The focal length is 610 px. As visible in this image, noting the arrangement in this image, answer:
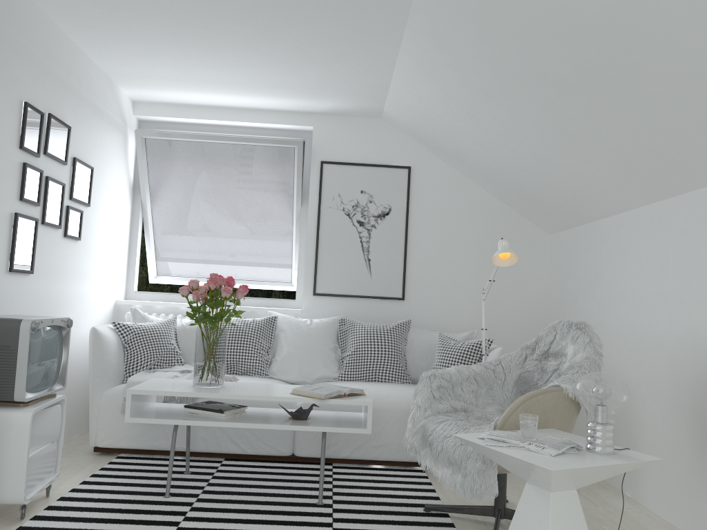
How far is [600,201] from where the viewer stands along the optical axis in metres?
3.74

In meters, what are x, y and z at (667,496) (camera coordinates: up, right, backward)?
(-1.15, 1.56, -3.04)

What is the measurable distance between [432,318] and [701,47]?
3033 mm

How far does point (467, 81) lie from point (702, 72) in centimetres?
139

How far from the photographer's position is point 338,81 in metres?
4.14

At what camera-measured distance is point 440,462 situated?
2.72 meters

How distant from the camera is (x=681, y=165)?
112 inches

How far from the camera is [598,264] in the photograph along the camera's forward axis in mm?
3977

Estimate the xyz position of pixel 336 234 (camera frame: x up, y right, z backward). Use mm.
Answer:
(243, -134, -4844)

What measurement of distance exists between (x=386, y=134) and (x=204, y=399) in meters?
2.52

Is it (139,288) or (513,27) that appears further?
(139,288)

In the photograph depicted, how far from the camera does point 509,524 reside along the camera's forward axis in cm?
286

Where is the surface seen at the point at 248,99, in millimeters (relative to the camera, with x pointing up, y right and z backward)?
(1252, -797, -4635)

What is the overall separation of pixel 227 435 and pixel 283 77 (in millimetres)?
2355

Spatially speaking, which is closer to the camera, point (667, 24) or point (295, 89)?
point (667, 24)

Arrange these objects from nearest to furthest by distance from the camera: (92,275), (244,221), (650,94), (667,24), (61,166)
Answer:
(667,24) → (650,94) → (61,166) → (92,275) → (244,221)

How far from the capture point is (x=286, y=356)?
13.8 feet

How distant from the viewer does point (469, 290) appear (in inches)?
191

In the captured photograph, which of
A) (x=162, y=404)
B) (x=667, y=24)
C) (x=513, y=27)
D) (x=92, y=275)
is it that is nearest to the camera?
(x=667, y=24)

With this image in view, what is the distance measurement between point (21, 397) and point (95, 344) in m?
1.17

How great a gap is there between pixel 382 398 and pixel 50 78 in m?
2.68

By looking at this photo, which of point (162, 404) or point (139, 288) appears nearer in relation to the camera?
point (162, 404)

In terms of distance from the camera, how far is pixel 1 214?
3.02 metres
